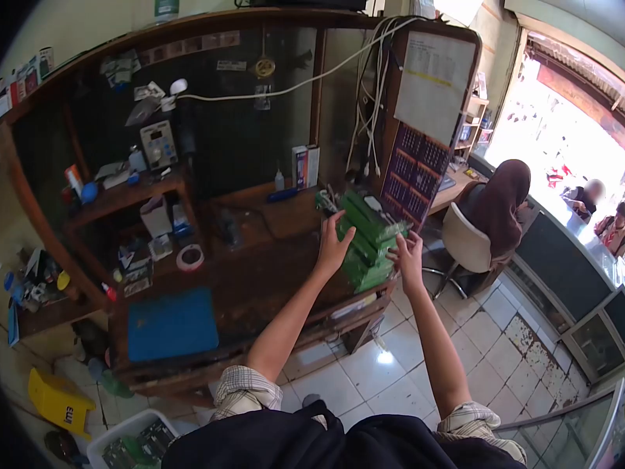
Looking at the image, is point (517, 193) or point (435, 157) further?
point (517, 193)

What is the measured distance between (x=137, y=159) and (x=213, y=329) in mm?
475

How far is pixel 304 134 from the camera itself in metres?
0.858

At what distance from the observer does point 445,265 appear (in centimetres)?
158.9

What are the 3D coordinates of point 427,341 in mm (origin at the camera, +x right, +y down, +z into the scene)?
(196, 191, 355)

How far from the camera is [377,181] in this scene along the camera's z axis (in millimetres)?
605

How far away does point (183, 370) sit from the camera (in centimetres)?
48.7

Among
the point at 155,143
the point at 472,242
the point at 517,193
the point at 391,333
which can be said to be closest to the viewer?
the point at 155,143

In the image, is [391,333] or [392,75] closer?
[392,75]

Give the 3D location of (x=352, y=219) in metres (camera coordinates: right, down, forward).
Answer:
(0.099, -0.036, 0.586)

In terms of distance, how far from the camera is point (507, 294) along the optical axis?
4.810 ft

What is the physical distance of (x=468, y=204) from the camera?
1.013 m

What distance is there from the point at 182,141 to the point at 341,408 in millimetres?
1290

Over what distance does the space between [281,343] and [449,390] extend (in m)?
0.289

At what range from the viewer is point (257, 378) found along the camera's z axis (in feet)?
0.893

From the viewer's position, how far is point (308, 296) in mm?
415

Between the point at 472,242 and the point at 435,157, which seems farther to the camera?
the point at 472,242

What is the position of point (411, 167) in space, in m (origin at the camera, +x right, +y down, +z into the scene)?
(0.217, -0.147, 0.481)

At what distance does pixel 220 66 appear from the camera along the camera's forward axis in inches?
21.14

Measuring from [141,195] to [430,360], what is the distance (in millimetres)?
691

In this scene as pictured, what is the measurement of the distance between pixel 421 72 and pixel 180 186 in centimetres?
57.5

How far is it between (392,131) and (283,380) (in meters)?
1.200

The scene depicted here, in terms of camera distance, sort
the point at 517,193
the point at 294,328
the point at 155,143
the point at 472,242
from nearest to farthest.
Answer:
the point at 294,328 < the point at 155,143 < the point at 517,193 < the point at 472,242
